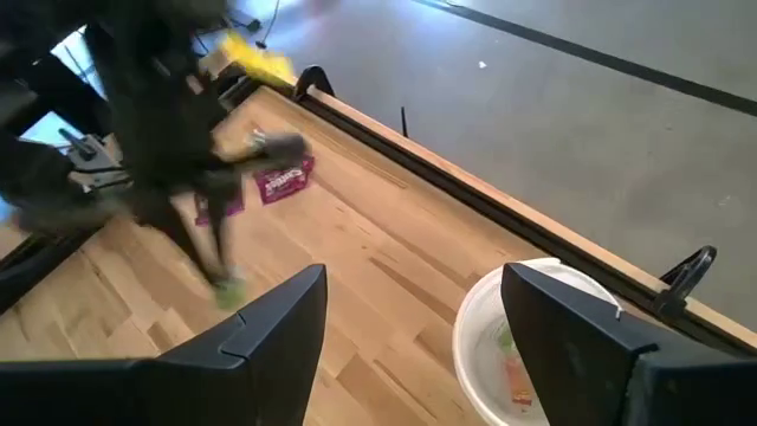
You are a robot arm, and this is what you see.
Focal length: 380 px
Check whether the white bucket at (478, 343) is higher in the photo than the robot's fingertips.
no
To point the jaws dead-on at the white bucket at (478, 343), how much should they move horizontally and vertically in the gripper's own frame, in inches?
right: 3.3 inches, down: 8.1 inches
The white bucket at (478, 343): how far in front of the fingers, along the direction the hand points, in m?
0.221 metres
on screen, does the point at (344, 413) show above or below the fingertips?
below
